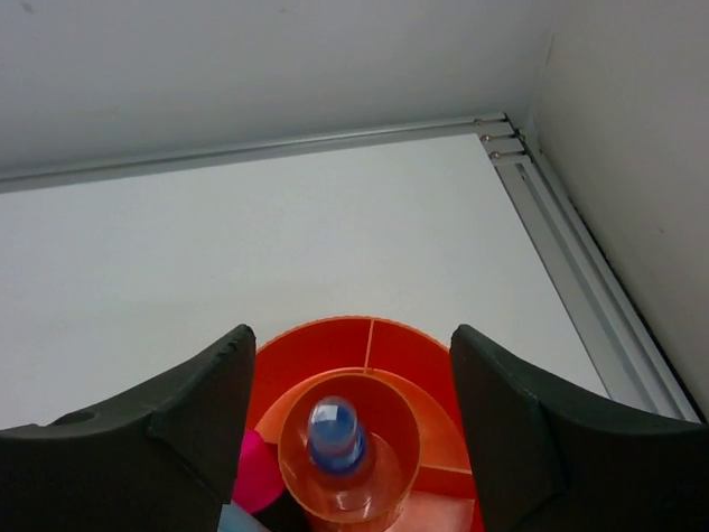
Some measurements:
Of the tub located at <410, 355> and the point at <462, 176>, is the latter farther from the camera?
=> yes
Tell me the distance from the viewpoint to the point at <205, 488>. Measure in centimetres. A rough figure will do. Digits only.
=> 10
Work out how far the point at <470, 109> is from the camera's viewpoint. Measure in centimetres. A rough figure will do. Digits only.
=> 53
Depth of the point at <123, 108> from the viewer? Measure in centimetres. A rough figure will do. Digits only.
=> 46
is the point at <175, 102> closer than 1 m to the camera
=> yes
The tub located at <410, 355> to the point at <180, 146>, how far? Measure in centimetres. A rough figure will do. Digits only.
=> 39
